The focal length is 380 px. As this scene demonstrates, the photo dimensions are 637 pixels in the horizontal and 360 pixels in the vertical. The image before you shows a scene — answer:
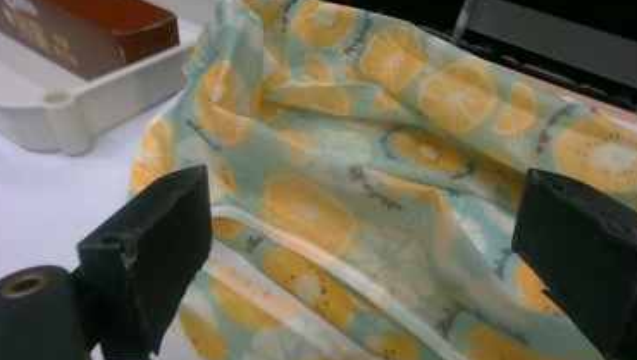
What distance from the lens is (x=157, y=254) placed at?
0.229 feet

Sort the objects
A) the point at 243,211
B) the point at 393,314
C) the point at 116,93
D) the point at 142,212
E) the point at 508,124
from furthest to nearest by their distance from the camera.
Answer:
the point at 116,93
the point at 508,124
the point at 243,211
the point at 393,314
the point at 142,212

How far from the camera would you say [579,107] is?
0.192m

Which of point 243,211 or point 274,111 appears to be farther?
point 274,111

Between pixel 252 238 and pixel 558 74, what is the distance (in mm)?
1984

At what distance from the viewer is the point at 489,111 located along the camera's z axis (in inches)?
8.51

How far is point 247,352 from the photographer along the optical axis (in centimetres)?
15.3

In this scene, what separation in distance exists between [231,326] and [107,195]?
0.110m

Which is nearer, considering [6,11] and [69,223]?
[69,223]

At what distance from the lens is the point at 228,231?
0.175m

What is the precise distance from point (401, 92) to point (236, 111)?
0.418 feet

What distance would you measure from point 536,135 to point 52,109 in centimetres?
26.2

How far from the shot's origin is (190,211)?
0.083 m

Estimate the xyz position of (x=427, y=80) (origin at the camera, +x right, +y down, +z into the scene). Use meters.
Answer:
(0.071, -0.065, 0.241)

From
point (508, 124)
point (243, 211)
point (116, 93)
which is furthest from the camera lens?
point (116, 93)

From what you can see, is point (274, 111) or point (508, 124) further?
point (274, 111)

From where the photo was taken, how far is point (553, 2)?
1519mm

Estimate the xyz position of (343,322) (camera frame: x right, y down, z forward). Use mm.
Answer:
(10, 59, 155)

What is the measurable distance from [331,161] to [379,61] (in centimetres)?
15.4

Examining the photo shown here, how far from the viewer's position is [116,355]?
0.068 metres

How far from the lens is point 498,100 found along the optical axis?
0.215 meters

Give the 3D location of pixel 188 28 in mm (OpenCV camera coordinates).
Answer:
(-127, -148, 363)

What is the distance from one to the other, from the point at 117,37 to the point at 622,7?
1860mm
